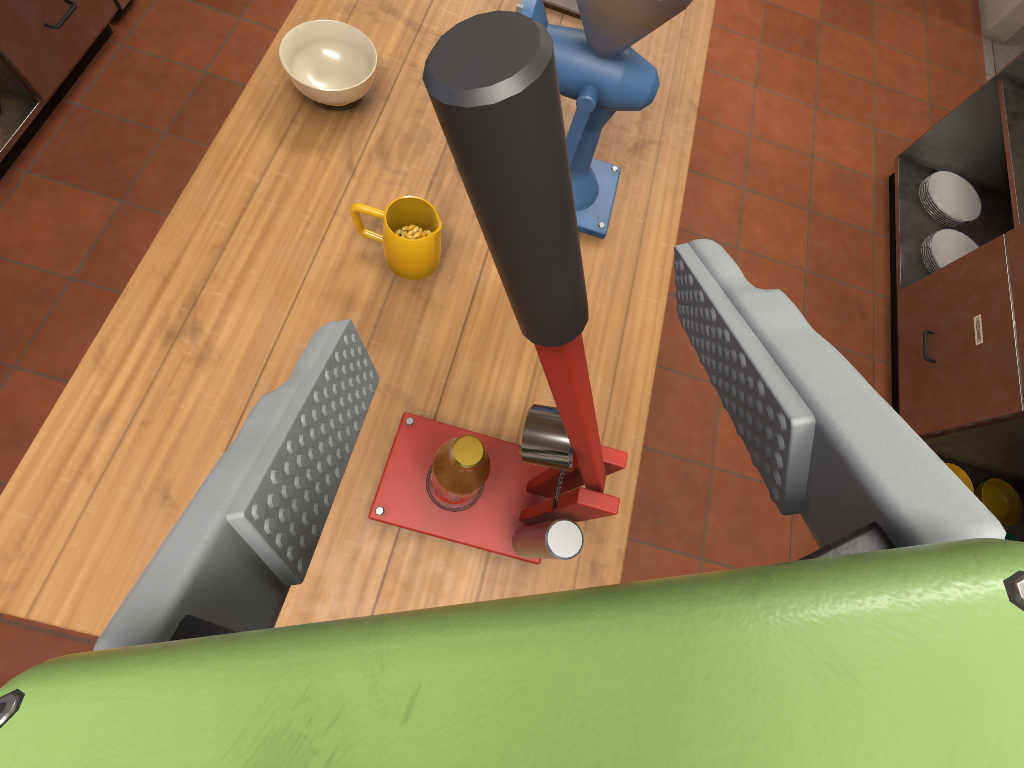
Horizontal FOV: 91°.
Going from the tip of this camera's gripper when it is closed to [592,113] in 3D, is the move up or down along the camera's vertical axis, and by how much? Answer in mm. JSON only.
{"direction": "up", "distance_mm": 329}

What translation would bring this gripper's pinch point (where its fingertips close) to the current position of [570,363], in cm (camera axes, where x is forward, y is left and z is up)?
(5.2, -2.2, -1.2)

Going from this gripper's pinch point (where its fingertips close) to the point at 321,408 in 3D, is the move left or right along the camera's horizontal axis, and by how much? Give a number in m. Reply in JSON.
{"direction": "left", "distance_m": 0.045}

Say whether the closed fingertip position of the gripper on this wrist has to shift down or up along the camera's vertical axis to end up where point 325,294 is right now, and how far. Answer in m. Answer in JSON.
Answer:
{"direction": "up", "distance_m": 0.104}

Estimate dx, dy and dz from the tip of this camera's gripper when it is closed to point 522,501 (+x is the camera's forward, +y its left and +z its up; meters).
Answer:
(0.502, -0.013, -0.170)

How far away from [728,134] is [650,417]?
136.2 centimetres

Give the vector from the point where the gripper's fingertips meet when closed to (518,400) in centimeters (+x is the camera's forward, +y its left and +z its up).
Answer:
(55.6, -0.8, -4.3)

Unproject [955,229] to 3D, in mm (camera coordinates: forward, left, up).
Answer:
(2090, -1830, 638)

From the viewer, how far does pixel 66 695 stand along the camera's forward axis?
2.02 inches

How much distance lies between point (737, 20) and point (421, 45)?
230.5 cm

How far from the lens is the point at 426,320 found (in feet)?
2.346

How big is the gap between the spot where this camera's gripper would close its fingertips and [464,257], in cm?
63.9

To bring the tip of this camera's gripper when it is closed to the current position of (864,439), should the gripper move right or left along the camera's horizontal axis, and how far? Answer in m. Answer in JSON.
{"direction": "right", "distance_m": 0.046}

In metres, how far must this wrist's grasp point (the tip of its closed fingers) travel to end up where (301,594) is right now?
0.567

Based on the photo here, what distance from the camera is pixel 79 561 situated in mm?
559

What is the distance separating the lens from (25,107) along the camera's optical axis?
1.579 meters

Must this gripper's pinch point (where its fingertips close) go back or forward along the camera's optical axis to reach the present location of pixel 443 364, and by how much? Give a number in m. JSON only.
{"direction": "forward", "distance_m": 0.554}

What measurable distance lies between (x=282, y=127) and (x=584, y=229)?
489 mm

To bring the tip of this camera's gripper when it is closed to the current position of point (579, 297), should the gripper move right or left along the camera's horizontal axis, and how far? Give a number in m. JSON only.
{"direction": "right", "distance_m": 0.021}

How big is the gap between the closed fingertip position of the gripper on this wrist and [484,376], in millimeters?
560
